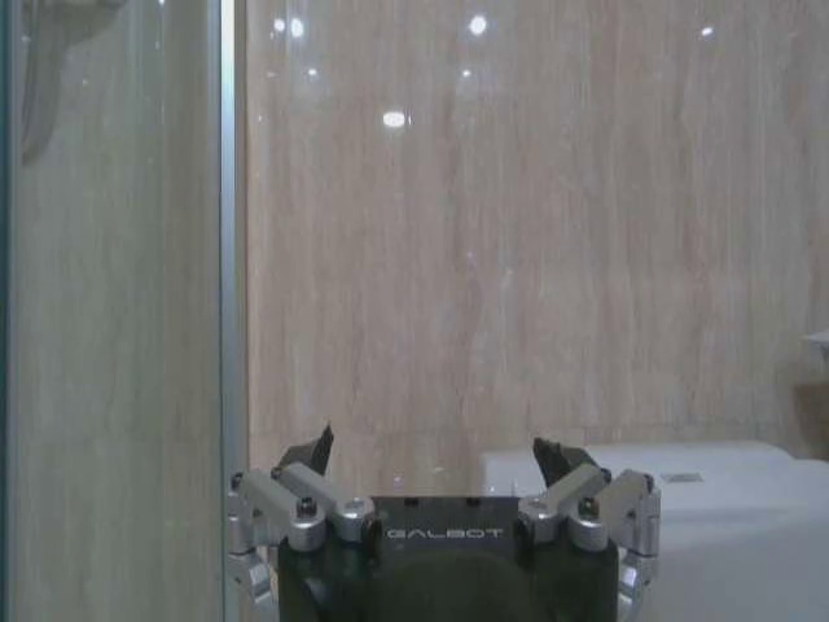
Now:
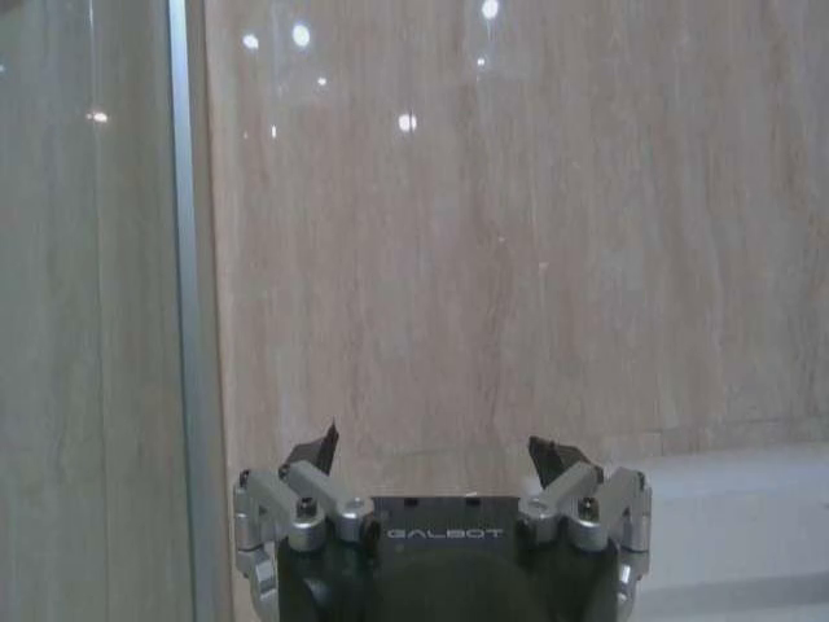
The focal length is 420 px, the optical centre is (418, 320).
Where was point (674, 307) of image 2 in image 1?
[599, 335]
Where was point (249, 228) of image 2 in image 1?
[275, 243]
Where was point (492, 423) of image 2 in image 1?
[460, 412]
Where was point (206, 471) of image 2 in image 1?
[235, 434]
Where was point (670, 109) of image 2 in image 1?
[605, 185]
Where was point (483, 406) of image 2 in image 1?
[454, 399]
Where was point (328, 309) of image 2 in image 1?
[337, 314]
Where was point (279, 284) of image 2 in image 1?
[298, 290]
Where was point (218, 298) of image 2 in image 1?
[247, 297]
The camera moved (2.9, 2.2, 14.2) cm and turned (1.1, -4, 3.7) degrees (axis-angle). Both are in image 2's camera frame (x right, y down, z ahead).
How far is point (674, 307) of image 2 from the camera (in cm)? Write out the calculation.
In image 1: (599, 335)
Lens distortion: small
Without the rotation = (599, 335) rotated by (-1.1, 4, -3.7) degrees = (636, 331)
Disparity in x = 636 - 674 = -38 px
Pixels from centre = 636 - 418 = 218 px
Depth = (focal length * move right - pixels from centre * move ahead) / disparity = (420 * 2.9 - 218 * 14.2) / (-38) = (1218 - 3095.6) / (-38) = -1877.6 / (-38) = 49.4 cm
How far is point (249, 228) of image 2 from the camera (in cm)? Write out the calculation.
In image 1: (275, 243)
Lens distortion: small, but non-square pixels can throw off triangulation
Estimated depth ≈ 51.3 cm
